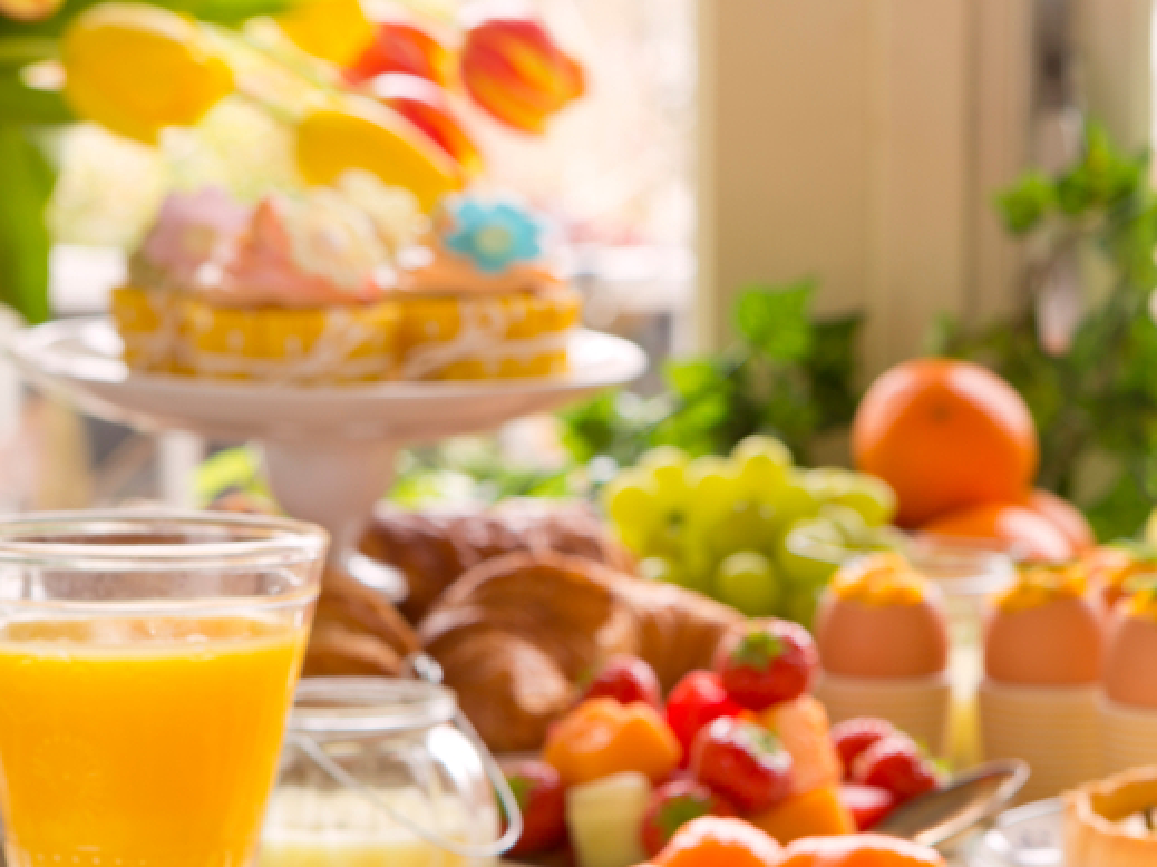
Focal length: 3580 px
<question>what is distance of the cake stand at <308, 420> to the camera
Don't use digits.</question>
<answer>one hundred forty-one centimetres</answer>
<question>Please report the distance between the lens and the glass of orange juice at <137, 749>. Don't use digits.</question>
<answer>ninety-eight centimetres</answer>
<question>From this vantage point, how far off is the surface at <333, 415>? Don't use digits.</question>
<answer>one hundred forty centimetres</answer>
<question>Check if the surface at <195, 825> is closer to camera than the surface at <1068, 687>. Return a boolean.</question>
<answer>true</answer>
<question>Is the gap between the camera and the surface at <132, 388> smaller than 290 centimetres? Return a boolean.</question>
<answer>true</answer>
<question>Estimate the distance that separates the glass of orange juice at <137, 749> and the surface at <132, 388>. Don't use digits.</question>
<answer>forty-five centimetres</answer>
